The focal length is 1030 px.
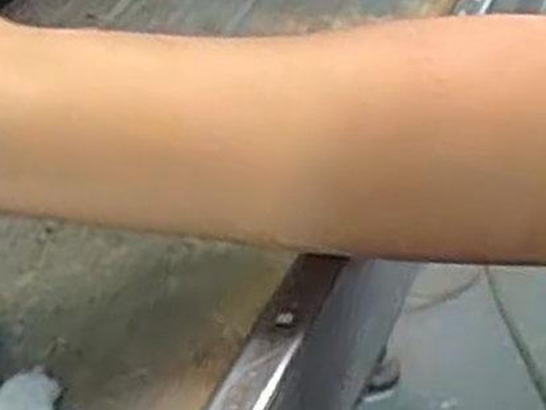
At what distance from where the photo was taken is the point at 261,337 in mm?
338

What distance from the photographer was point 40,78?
27.6 centimetres

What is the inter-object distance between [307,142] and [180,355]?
90 millimetres

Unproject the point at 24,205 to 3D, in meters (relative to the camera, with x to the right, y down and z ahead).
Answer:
(-0.071, 0.000, 0.295)

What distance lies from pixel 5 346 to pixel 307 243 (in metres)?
0.107

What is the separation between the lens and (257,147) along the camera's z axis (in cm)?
30.5

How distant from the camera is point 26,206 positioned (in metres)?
0.296

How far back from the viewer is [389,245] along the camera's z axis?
0.340 metres

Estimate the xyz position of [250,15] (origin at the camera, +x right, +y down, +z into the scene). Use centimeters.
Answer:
(-1.1, -9.3, 49.9)

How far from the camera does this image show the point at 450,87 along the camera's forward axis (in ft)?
1.037

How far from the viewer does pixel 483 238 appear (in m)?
0.340

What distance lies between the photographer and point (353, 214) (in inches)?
12.89

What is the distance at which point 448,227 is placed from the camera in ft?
1.099

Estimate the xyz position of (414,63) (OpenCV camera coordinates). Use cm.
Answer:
(4.4, -4.4, 31.8)
